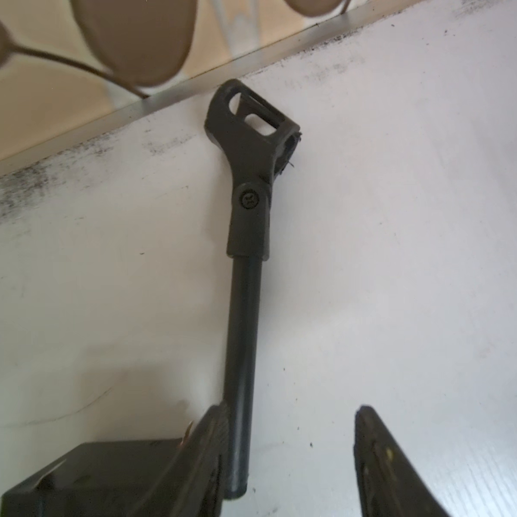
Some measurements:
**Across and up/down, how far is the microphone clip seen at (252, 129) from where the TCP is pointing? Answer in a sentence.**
Aiming the tool tip at the microphone clip seen at (252, 129) without moving forward requires 0.9 in to the left and 3.0 in up.

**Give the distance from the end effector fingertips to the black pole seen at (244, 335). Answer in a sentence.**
The black pole seen at (244, 335) lies roughly 2.4 in from the fingertips.

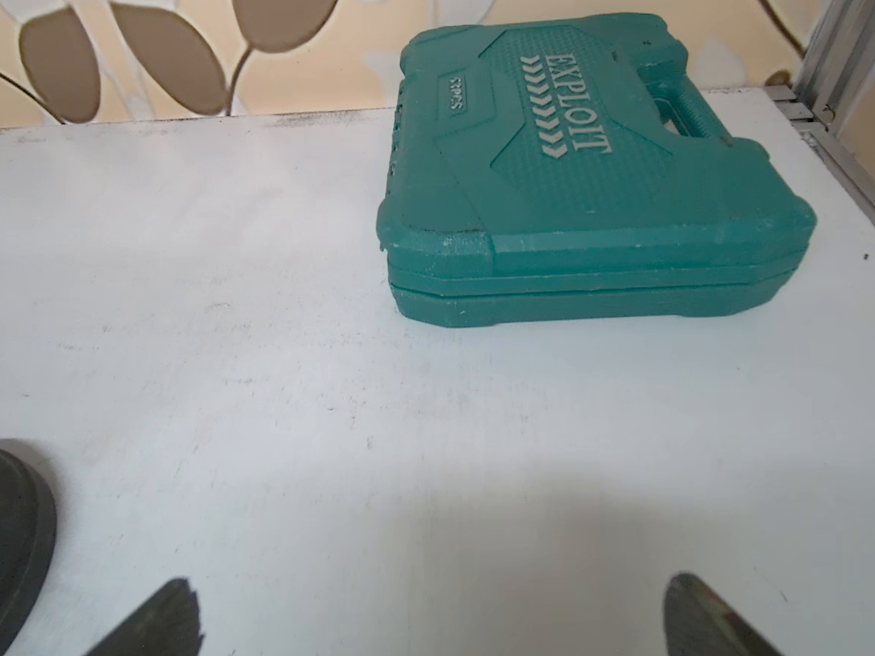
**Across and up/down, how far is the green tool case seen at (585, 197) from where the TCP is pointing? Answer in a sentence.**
Aiming the tool tip at the green tool case without moving forward requires 2.9 in to the right and 1.4 in up.

